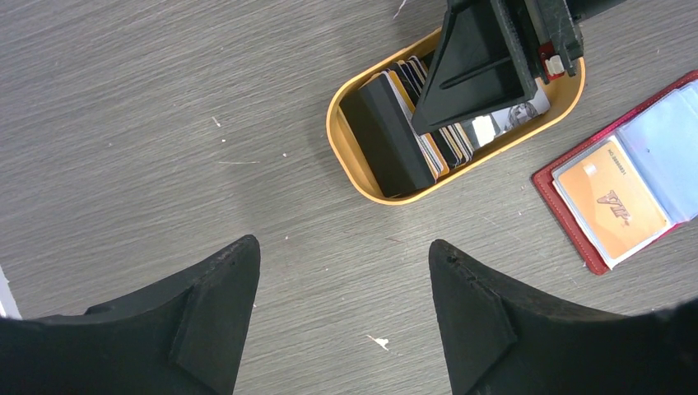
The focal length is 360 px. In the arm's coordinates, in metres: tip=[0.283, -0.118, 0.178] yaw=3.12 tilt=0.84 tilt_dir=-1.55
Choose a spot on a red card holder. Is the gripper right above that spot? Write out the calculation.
Red card holder: pixel (585, 247)
Spot straight below the gripper: (354, 213)
Offset right in the picture ≈ 0.197 m
Offset up in the picture ≈ -0.027 m
Picture right, in the arm's axes = (cos(yaw), sin(yaw)) = (cos(3.12), sin(3.12)) = (-1.000, 0.022)
Picture up, in the arm's axes = (-sin(yaw), cos(yaw)) = (-0.022, -1.000)
Move = offset right × picture right + offset up × picture up = 0.197 × (-1.000, 0.022) + (-0.027) × (-0.022, -1.000) = (-0.196, 0.031) m
Target = tip + move = (0.283, -0.118) + (-0.196, 0.031) = (0.087, -0.087) m
Length of the move = √((-0.196)² + 0.031²) = 0.198 m
Lined up (within 0.02 m)? 0.198 ≥ 0.02, so no
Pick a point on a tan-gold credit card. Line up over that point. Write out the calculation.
Tan-gold credit card: pixel (607, 195)
Spot straight below the gripper: (354, 213)
Offset right in the picture ≈ 0.211 m
Offset up in the picture ≈ 0.018 m
Picture right, in the arm's axes = (cos(yaw), sin(yaw)) = (cos(3.12), sin(3.12)) = (-1.000, 0.022)
Picture up, in the arm's axes = (-sin(yaw), cos(yaw)) = (-0.022, -1.000)
Move = offset right × picture right + offset up × picture up = 0.211 × (-1.000, 0.022) + 0.018 × (-0.022, -1.000) = (-0.211, -0.013) m
Target = tip + move = (0.283, -0.118) + (-0.211, -0.013) = (0.072, -0.131) m
Length of the move = √((-0.211)² + (-0.013)²) = 0.211 m
Lined up already (within 0.02 m)? 0.211 ≥ 0.02, so no
